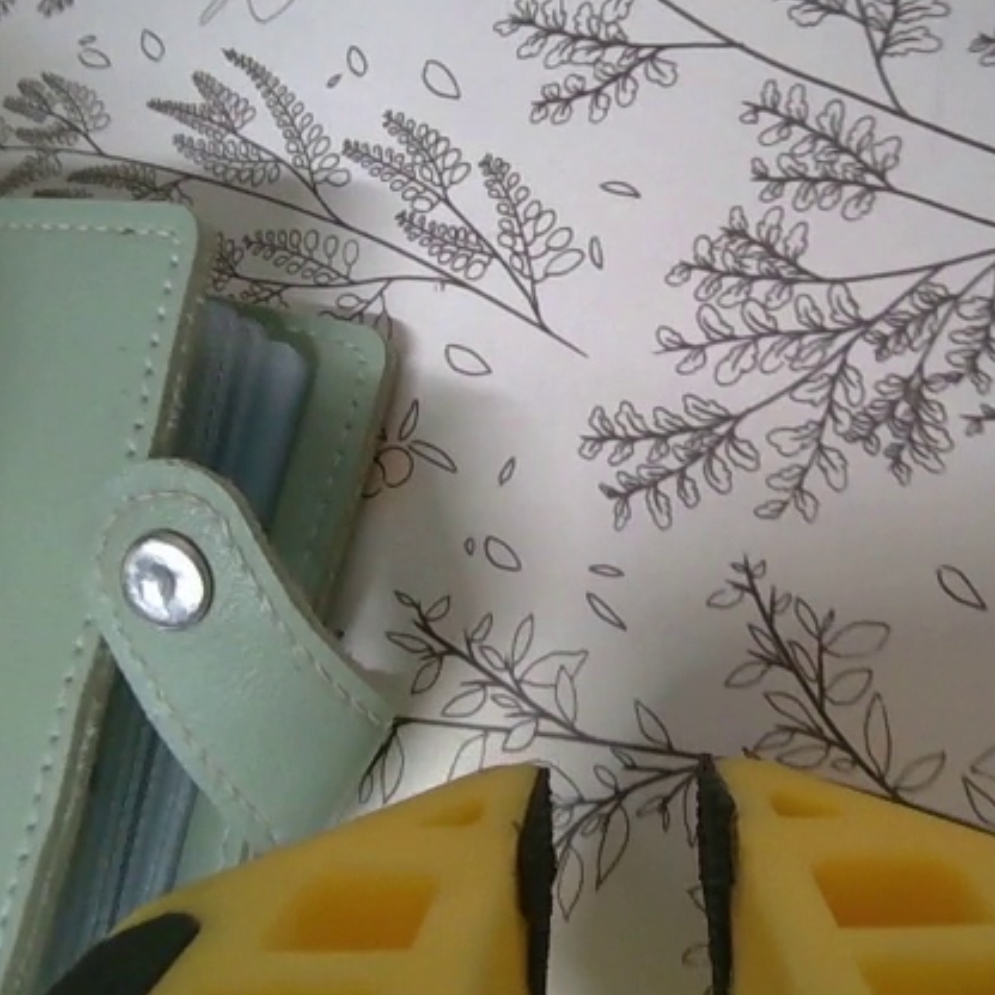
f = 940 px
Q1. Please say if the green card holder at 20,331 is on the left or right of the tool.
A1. left

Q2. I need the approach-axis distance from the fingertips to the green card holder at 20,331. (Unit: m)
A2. 0.035 m

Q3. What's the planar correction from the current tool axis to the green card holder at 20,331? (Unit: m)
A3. 0.071 m to the left, 0.038 m up

